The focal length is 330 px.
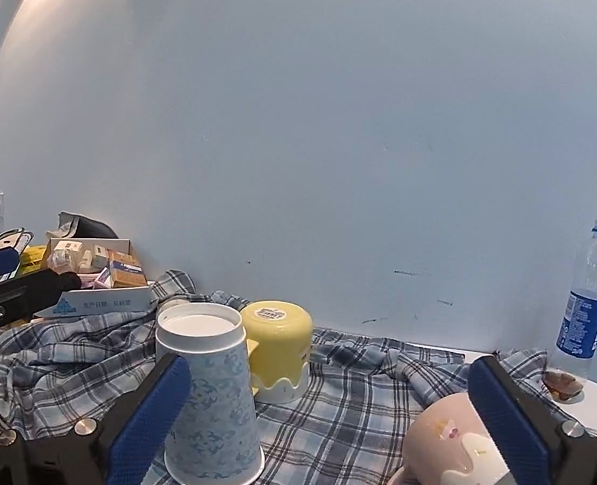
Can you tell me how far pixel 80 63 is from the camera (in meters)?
0.648

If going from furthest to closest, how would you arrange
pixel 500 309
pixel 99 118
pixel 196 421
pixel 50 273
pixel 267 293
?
pixel 99 118 > pixel 267 293 > pixel 500 309 > pixel 50 273 > pixel 196 421

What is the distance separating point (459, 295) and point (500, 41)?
421 mm

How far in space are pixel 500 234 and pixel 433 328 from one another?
0.180 m

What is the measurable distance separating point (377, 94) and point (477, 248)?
0.276 m

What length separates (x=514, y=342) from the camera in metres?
0.430

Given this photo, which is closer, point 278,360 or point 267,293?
point 278,360

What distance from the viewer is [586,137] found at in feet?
1.155

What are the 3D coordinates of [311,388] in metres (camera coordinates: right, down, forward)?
(0.013, 0.167, 0.352)

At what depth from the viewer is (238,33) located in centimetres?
51.0

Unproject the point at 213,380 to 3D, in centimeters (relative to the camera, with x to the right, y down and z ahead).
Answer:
(-5.3, 8.4, 18.5)

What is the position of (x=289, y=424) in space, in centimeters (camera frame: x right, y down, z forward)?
(-1.1, 17.4, 28.3)

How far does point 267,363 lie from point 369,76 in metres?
0.426

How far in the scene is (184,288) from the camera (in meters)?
0.548

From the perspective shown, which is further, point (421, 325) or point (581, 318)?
point (421, 325)

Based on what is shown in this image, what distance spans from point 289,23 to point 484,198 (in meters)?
0.431

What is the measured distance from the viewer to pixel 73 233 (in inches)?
23.50

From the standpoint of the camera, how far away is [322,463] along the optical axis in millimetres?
233

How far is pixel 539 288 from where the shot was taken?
40.9cm

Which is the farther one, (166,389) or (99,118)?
(99,118)

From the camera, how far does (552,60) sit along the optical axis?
351mm

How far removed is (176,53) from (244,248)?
422 mm

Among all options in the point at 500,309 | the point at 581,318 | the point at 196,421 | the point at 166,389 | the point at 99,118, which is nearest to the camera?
the point at 166,389
